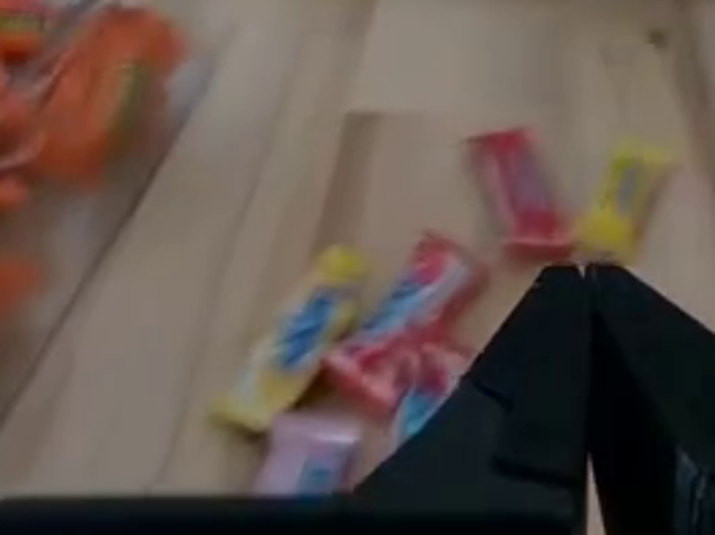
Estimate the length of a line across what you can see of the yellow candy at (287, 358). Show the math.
True size ≈ 6.0 cm
Opposite edges: (240, 427), (361, 253)
Apparent size = √((361 - 240)² + (427 - 253)²) = 212 px
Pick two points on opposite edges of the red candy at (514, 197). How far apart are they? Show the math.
True size ≈ 2.3 cm
Opposite edges: (489, 208), (550, 184)
Apparent size = √((550 - 489)² + (208 - 184)²) = 66 px
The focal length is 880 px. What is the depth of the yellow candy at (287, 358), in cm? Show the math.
Depth = focal length × true size / apparent size = 880 × 6.0 / 212 = 24.9 cm
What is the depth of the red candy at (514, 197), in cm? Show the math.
Depth = focal length × true size / apparent size = 880 × 2.3 / 66 = 30.7 cm
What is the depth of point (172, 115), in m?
0.331
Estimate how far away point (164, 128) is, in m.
0.325
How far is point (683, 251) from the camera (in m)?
0.295
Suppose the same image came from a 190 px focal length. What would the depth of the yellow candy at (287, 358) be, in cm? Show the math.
Depth = focal length × true size / apparent size = 190 × 6.0 / 212 = 5.4 cm
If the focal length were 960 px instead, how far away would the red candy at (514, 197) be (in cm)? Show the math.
Depth = focal length × true size / apparent size = 960 × 2.3 / 66 = 33.5 cm
